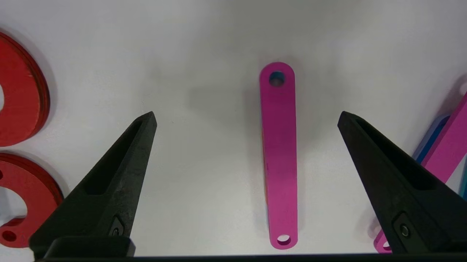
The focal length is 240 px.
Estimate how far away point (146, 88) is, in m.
0.143
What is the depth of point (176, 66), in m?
0.139
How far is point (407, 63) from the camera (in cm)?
14.0
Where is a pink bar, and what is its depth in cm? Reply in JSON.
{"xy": [278, 95], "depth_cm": 13.6}
